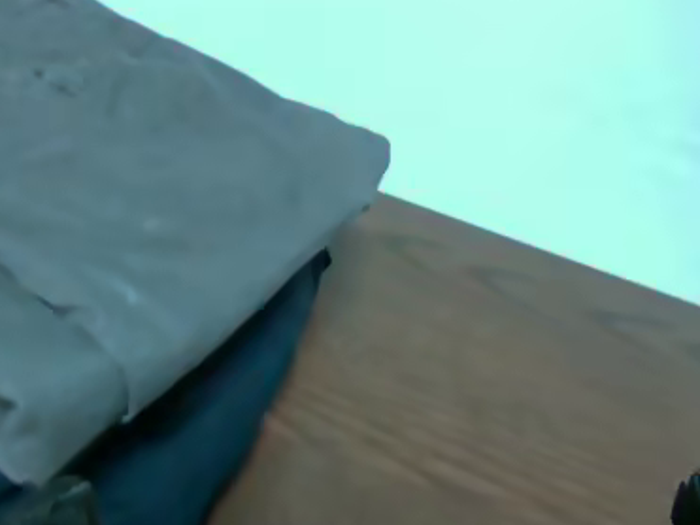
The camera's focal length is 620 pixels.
- Which one's nearer, the spot at pixel x=608, y=221 or the spot at pixel x=229, y=399?
- the spot at pixel x=229, y=399
- depth of the spot at pixel x=263, y=493
Roughly is fine.
- 29 cm
- Tell me the distance from the camera to the spot at pixel x=112, y=505. Roughly is fine.
- 22 cm
- In this picture, how far from the camera is the spot at pixel x=182, y=284? Roughly is fine.
- 23 cm
- please estimate depth for the spot at pixel x=17, y=248
Roughly is fine.
- 22 cm
- How much distance separates the camera from the spot at pixel x=148, y=454? Roughly is fine.
- 24 cm
